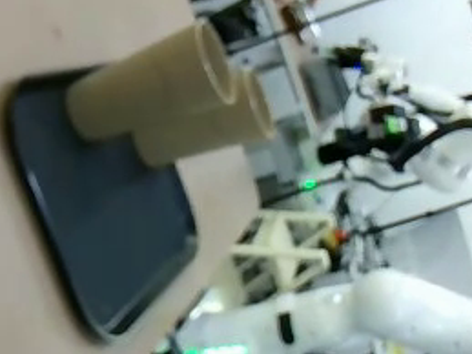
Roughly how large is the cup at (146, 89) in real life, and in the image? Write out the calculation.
Real span: about 17.2 cm
Opposite edges: (72, 119), (226, 57)
Apparent span = sqrt((226 - 72)^2 + (119 - 57)^2) = 166 px
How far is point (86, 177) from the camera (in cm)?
67.2
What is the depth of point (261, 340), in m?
1.109
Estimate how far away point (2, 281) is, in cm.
51.0
